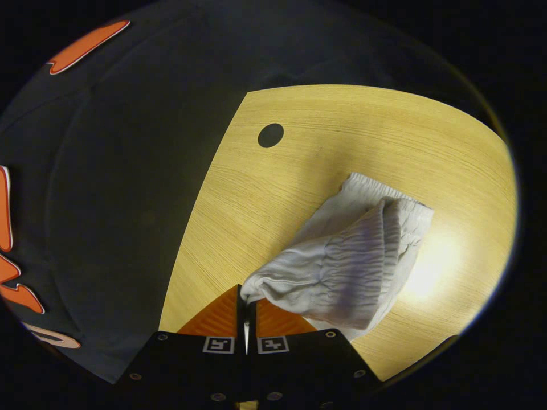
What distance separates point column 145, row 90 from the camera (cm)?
20.5 cm.
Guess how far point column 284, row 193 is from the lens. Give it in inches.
10.8 in.
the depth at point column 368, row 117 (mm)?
223 mm.
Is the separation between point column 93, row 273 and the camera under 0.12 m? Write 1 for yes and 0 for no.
0
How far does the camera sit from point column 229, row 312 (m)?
0.091 m.
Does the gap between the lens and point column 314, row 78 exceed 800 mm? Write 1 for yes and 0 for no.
0
